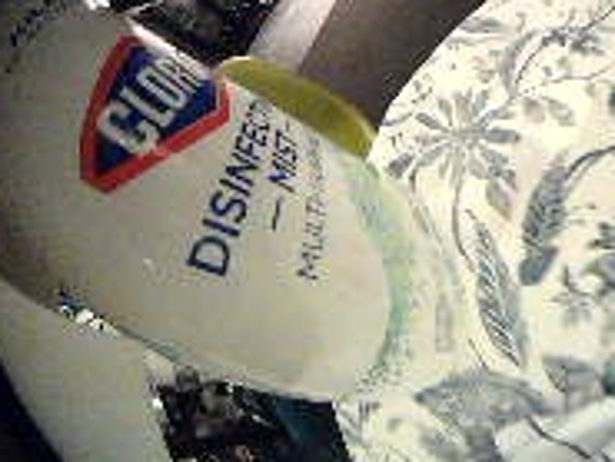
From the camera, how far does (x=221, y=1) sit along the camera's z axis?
2.48 m

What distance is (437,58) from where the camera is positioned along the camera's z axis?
0.647 ft

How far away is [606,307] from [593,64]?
0.671 ft

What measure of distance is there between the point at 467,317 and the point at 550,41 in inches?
10.41

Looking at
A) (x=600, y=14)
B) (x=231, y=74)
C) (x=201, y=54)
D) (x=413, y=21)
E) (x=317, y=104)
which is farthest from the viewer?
(x=201, y=54)

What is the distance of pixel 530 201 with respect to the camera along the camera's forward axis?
0.438 feet

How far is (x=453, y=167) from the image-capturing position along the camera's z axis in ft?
0.60

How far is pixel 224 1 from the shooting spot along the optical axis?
248.8 centimetres

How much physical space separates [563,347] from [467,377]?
7.9 cm

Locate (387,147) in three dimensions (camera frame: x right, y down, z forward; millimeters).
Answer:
(78, -85, 238)

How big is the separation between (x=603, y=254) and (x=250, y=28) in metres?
4.00

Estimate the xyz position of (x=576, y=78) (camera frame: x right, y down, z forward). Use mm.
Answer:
(207, -117, 92)

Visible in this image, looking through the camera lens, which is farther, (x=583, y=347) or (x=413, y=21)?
(x=413, y=21)

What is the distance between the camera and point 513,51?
133 mm

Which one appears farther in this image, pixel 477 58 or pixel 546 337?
pixel 477 58

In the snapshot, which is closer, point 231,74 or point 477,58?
point 477,58

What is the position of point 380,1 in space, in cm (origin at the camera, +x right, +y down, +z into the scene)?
(38.6, -169.4, 132.9)

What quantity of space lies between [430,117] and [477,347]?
211 millimetres

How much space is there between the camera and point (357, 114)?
66.9 cm

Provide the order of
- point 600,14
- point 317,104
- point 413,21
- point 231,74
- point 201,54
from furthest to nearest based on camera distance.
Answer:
1. point 201,54
2. point 413,21
3. point 317,104
4. point 231,74
5. point 600,14

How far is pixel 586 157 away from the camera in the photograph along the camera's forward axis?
0.317 feet

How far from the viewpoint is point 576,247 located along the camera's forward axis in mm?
107

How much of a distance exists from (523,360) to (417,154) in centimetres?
20.2
